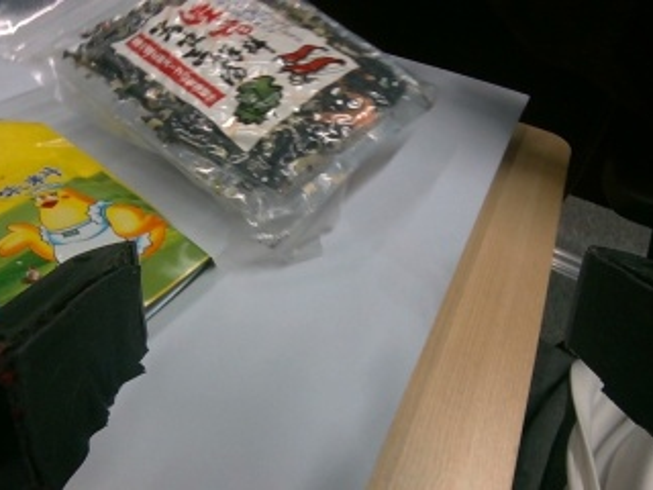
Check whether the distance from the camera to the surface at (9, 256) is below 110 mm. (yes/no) no
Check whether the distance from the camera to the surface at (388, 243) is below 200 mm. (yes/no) no
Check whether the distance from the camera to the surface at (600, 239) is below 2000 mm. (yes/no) yes
